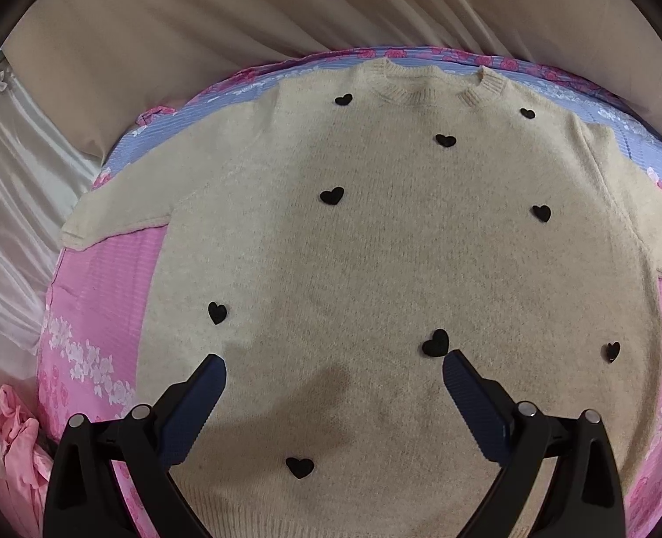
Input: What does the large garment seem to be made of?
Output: Soft knitted yarn
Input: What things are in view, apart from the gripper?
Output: A sweater, patterned bedding, a tan cushion-like surface, white satiny fabric and bunched pink fabric
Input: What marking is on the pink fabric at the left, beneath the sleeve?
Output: It has a band of white flowers on it.
Input: How far is the point at (199,231) from me, looking through this camera (meters)?
Output: 0.232 m.
Input: Checking: how far is the beige heart-print sweater seen at (377,271) from the point at (358,72) (meters)?
Output: 0.252 m.
Input: What is the Euclidean distance between the point at (199,231) and the point at (473,264) (meters)?
Output: 0.236 m.
